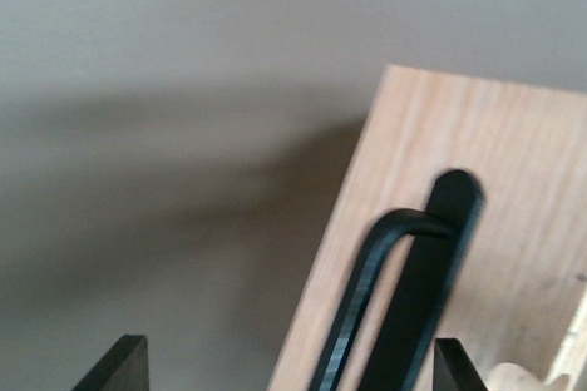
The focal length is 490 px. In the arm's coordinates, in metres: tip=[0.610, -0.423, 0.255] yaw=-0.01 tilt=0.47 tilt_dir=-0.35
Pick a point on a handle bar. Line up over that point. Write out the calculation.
Handle bar: pixel (338, 354)
Spot straight below the gripper: (162, 138)
Offset right in the image ~ 0.013 m
Offset up in the image ~ -0.012 m
Image right, in the arm's axes = (cos(yaw), sin(yaw)) = (cos(-0.01), sin(-0.01)) = (1.000, -0.010)
Image up, in the arm's axes = (-sin(yaw), cos(yaw)) = (0.010, 1.000)
Move = offset right * image right + offset up * image up = 0.013 * (1.000, -0.010) + (-0.012) * (0.010, 1.000) = (0.013, -0.012) m
Goal = tip + move = (0.610, -0.423) + (0.013, -0.012) = (0.623, -0.435) m
Length of the move = sqrt(0.013**2 + (-0.012)**2) = 0.018 m
Lined up before moving (within 0.02 m)? 0.018 < 0.02, so yes
